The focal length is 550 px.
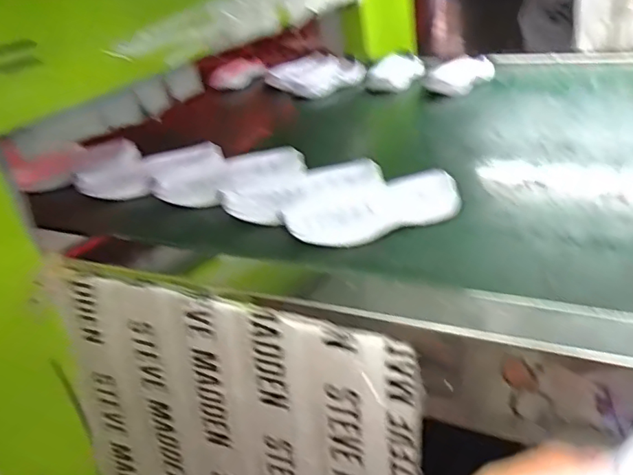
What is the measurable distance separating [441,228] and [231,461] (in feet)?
0.91

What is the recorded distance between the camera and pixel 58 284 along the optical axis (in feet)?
1.68

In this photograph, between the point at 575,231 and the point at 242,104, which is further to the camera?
the point at 242,104

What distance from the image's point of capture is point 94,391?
54.7 centimetres

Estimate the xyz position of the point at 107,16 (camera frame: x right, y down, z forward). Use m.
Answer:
(-0.198, -0.212, 0.536)

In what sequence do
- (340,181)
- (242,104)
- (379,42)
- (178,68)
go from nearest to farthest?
(340,181) → (178,68) → (242,104) → (379,42)

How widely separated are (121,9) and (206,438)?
41.4 centimetres

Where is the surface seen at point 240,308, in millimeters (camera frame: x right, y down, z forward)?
(-57, 54, 429)

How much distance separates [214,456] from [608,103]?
0.60 m

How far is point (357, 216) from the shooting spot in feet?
1.60

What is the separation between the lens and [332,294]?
401 mm

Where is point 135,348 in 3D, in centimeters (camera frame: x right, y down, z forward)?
(-15.6, 9.6, 50.3)

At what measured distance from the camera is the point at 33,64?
0.50 m

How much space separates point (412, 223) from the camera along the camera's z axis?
0.48 meters

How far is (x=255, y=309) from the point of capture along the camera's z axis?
1.389ft

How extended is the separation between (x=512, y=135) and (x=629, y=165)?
0.479 ft

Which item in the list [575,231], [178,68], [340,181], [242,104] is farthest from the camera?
[242,104]

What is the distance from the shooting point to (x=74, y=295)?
0.51m

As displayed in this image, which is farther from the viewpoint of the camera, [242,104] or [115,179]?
[242,104]

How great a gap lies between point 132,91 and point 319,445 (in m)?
0.40

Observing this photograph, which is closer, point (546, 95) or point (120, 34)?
point (120, 34)

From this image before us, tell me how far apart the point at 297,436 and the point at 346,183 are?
0.24m

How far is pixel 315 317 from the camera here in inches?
15.68
